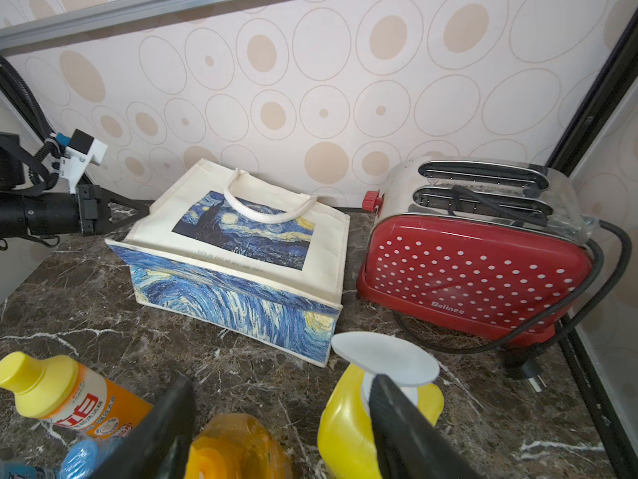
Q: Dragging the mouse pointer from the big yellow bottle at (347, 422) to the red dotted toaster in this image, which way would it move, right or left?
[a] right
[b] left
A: [a] right
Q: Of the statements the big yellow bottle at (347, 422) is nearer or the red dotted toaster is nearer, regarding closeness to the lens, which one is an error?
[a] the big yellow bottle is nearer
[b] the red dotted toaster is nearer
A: [b] the red dotted toaster is nearer
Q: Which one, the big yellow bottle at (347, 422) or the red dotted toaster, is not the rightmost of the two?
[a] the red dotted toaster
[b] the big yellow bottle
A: [b] the big yellow bottle
